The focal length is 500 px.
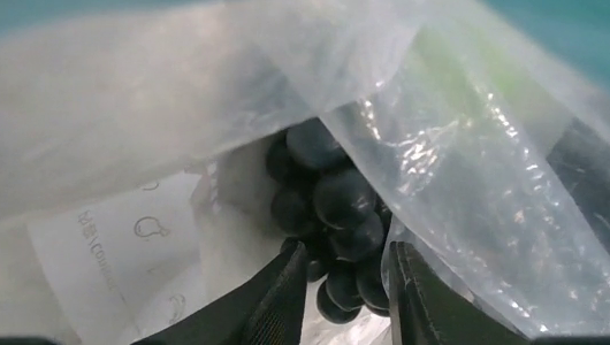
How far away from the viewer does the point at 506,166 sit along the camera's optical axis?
16.7 centimetres

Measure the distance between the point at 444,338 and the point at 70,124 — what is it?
104 millimetres

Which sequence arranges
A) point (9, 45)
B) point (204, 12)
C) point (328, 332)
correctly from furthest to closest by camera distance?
1. point (328, 332)
2. point (204, 12)
3. point (9, 45)

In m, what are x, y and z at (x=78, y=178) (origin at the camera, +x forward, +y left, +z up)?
(0.136, 0.057, -0.002)

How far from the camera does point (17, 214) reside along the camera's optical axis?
0.422 feet

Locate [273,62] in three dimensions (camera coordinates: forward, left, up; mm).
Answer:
(152, 9, 33)

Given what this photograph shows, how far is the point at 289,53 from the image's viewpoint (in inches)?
5.94

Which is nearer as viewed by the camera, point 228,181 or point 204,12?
point 204,12

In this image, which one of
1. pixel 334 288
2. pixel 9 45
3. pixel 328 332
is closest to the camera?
pixel 9 45

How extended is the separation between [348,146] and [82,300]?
86 millimetres

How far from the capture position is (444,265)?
0.163 meters

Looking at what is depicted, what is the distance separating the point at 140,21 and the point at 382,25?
68mm

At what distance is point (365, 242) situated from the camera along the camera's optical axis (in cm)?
15.2

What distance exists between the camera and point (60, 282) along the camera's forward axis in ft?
0.458

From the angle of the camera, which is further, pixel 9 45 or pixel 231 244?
pixel 231 244

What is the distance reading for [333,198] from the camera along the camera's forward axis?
149mm

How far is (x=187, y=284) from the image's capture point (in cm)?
16.6

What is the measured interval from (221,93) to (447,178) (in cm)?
7.8

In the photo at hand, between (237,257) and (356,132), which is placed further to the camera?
(237,257)

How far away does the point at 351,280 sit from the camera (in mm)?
160

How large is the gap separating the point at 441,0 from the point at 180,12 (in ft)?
0.263

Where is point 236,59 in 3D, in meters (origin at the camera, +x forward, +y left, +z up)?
(0.150, 0.019, 0.033)
